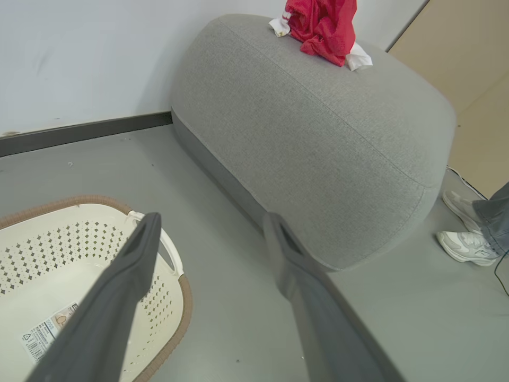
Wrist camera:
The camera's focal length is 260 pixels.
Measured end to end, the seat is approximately 53.4 cm.
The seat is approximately 35.3 cm in width.
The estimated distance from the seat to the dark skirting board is 53.1 cm.
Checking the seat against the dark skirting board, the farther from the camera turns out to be the dark skirting board.
